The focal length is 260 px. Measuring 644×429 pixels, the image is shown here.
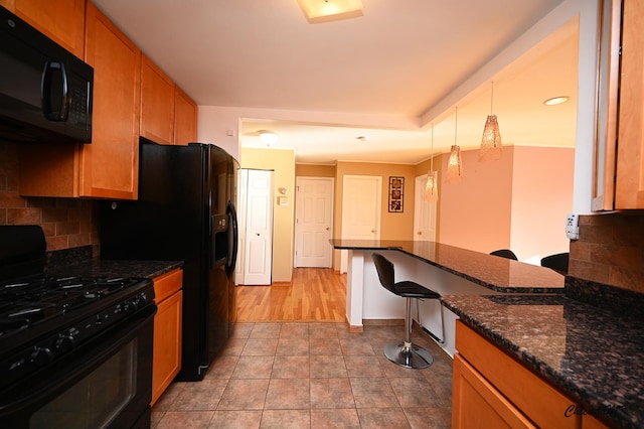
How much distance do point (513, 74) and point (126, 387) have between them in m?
2.81

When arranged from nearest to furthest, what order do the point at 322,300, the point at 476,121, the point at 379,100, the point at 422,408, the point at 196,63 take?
1. the point at 422,408
2. the point at 196,63
3. the point at 379,100
4. the point at 476,121
5. the point at 322,300

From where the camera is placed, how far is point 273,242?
457 cm

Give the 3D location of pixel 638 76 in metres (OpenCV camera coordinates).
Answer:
(0.84, -0.37, 0.70)

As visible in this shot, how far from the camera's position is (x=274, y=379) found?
191cm

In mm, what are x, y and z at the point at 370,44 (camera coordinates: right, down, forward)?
(310, -1077, 1680)

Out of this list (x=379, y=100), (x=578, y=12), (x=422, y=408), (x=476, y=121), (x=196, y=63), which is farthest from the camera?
(x=476, y=121)

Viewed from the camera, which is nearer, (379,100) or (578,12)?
(578,12)

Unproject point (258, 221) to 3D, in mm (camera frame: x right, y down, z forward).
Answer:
(-1054, 108, 4363)

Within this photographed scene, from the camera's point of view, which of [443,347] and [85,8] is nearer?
[85,8]

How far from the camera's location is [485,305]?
40.4 inches

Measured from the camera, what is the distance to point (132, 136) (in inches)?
66.7

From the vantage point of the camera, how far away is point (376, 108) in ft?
8.89

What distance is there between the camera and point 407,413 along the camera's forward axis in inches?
63.2

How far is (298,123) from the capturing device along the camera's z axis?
2969 millimetres

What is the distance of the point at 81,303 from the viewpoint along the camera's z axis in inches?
37.9

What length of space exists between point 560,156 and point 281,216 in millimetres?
4511

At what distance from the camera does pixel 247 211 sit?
14.2 feet

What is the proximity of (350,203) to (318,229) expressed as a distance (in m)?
0.96

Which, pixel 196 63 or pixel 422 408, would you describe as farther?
pixel 196 63

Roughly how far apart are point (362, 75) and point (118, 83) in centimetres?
163

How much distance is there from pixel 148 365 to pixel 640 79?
2.12m

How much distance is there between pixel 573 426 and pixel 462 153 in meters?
4.42
